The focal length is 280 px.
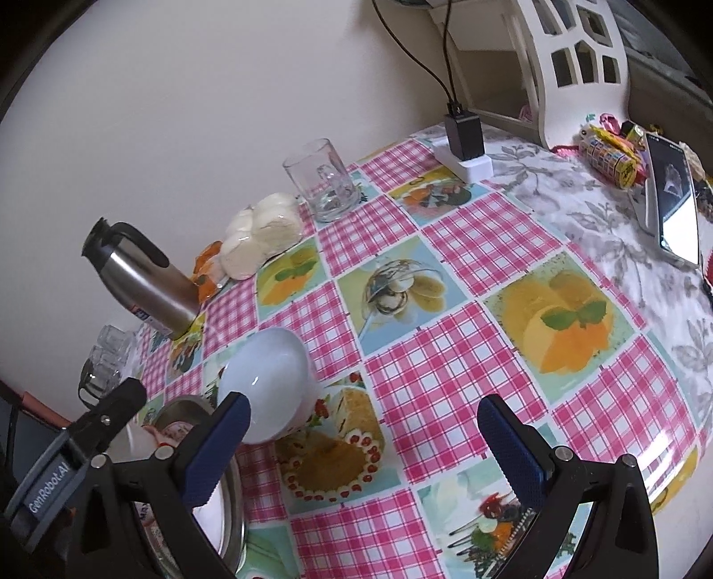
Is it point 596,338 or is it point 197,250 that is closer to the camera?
point 596,338

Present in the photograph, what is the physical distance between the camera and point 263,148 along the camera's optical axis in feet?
1.498

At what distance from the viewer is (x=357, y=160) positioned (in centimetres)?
53.1

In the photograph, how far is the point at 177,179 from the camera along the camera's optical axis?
1.406 ft

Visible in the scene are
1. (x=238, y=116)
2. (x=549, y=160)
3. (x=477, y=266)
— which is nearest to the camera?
(x=477, y=266)

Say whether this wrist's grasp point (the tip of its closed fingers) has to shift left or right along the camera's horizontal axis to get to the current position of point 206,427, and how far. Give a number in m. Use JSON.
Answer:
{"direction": "left", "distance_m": 0.056}

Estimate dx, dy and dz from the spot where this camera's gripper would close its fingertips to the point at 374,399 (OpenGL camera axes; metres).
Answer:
(0.010, -0.040, -0.106)

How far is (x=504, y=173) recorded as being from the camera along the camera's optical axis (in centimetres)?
31.8

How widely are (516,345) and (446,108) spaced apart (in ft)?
1.901

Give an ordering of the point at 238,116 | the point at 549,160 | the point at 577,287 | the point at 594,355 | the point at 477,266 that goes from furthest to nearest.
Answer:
the point at 238,116 → the point at 549,160 → the point at 477,266 → the point at 577,287 → the point at 594,355

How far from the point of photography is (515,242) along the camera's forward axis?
0.836ft

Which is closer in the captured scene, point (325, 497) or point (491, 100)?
point (325, 497)

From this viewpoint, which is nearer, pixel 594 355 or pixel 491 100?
pixel 594 355

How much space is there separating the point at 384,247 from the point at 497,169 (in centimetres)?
21.8

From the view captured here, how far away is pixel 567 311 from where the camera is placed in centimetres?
19.5

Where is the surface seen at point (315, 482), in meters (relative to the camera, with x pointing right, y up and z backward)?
(-0.042, -0.152, -0.211)

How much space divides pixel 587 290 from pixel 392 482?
0.803 ft

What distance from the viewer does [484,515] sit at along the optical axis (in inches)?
5.70

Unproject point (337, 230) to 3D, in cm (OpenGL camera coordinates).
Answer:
(-3.6, 12.4, -39.1)

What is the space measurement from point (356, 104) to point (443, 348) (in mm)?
514

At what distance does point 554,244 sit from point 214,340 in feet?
1.555

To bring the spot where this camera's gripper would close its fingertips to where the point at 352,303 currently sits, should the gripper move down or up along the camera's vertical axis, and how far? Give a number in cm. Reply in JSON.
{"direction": "up", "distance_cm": 4.8}

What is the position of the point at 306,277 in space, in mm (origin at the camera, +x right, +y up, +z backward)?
(-73, 49, -358)

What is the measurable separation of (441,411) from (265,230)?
1.119ft

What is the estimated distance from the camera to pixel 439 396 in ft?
0.697

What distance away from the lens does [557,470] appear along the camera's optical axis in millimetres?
56

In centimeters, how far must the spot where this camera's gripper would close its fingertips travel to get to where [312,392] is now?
10.0
